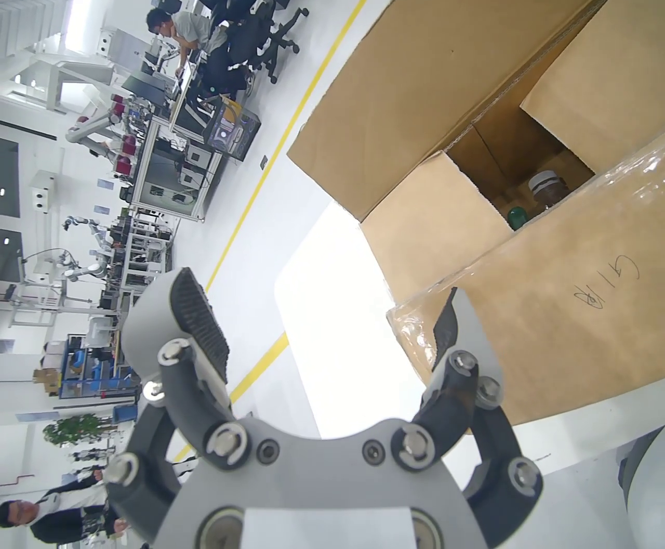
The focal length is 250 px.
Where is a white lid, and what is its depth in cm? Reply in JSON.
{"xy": [542, 179], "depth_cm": 27.9}
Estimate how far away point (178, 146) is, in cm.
319.7
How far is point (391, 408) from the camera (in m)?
0.419
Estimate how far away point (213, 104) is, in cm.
255.7
